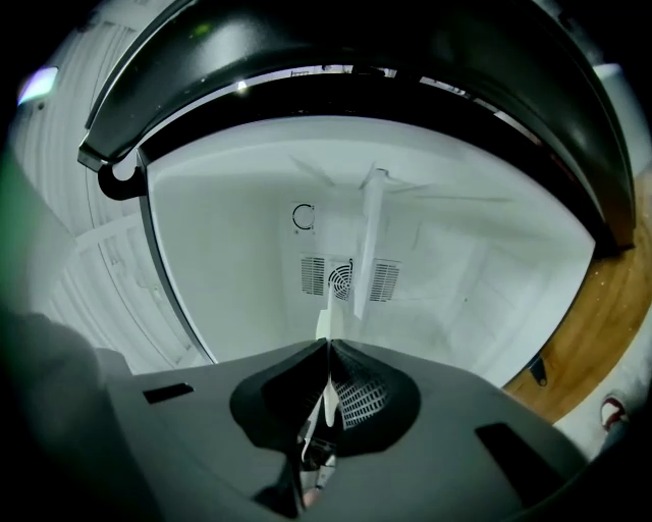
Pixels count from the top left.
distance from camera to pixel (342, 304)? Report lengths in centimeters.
34.3 cm
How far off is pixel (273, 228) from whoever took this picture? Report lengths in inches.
10.9 in
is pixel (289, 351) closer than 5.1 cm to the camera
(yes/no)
no
